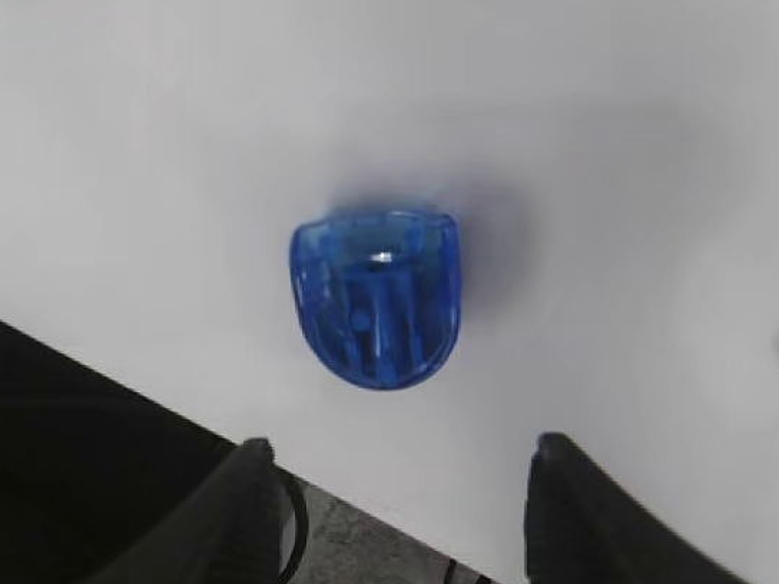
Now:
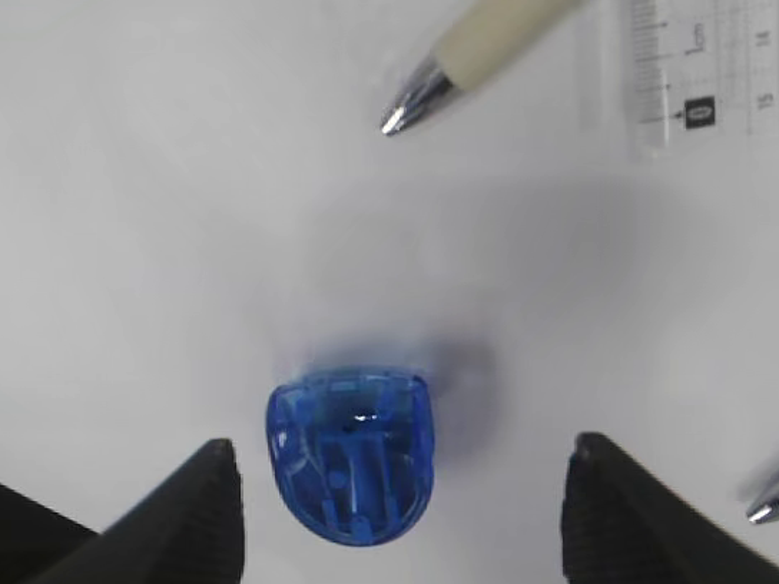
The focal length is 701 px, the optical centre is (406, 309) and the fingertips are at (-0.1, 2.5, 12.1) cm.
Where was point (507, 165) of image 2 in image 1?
out of view
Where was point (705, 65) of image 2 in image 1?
out of view
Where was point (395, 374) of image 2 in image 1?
[424, 211]
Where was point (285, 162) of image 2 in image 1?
out of view
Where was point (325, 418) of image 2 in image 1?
[350, 255]
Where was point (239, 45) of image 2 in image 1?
out of view
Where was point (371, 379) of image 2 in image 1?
[398, 215]
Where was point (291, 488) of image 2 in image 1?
[314, 328]
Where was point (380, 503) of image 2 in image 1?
[405, 345]
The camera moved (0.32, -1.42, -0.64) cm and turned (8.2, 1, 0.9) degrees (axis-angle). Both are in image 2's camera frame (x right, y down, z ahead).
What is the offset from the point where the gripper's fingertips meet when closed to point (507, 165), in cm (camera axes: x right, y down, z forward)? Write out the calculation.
In image 1: out of view, so can't triangulate
Estimated depth ≈ 14.5 cm
Right of the camera = (x - centre x) · depth / focal length = (507 - 406) · 14.5 / 701 = 2.1 cm
Down from the camera = (y - centre y) · depth / focal length = (165 - 309) · 14.5 / 701 = -3.0 cm
From the fingertips = (right, down, depth) - fingertips = (2.1, -3.0, 14.5) - (-0.1, 2.5, 12.1) = (2.2, -5.5, 2.4) cm
Would closing now pinch that exact spot? no
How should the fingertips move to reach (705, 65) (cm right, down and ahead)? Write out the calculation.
In image 1: out of view, so can't triangulate
Estimated depth ≈ 13.3 cm
Right of the camera = (x - centre x) · depth / focal length = (705 - 406) · 13.3 / 701 = 5.7 cm
Down from the camera = (y - centre y) · depth / focal length = (65 - 309) · 13.3 / 701 = -4.6 cm
From the fingertips = (right, down, depth) - fingertips = (5.7, -4.6, 13.3) - (-0.1, 2.5, 12.1) = (5.8, -7.1, 1.2) cm
Would closing now pinch that exact spot? no
